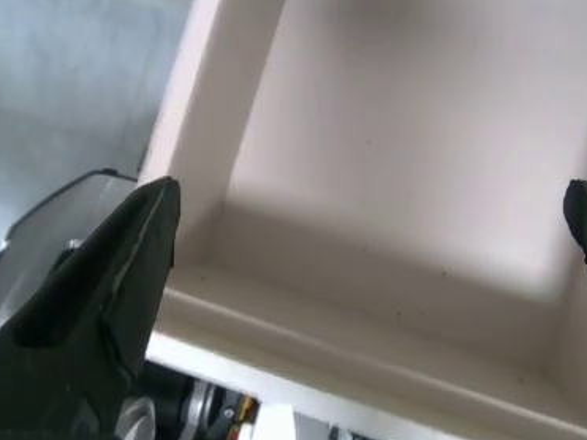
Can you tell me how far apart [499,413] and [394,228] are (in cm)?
20.2

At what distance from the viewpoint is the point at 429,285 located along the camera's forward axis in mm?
471

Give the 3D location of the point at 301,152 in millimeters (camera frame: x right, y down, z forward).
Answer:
(9, -64, 489)

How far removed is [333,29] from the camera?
18.80 inches

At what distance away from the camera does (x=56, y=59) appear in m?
0.94

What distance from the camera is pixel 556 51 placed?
0.44 m

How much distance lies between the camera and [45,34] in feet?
3.07

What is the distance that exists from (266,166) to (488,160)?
0.679 ft

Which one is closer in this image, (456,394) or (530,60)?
(456,394)

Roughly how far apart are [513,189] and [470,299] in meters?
0.11

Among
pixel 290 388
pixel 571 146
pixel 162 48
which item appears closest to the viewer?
pixel 290 388

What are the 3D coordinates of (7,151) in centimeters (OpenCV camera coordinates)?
(-51.5, -12.6, 97.4)

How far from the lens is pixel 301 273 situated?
0.49m

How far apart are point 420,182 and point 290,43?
0.588 ft

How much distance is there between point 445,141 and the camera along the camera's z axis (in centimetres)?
46.6

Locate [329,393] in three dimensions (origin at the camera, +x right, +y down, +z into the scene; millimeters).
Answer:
(23, 103, 307)

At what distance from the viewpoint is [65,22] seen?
3.035 feet

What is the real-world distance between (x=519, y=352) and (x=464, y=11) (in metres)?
0.32

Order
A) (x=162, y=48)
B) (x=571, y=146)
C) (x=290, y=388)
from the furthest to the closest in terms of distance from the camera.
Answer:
1. (x=162, y=48)
2. (x=571, y=146)
3. (x=290, y=388)

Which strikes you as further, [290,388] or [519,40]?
[519,40]

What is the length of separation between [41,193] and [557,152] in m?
0.87

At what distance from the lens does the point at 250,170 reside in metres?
0.50

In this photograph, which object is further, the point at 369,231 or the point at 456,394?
the point at 369,231
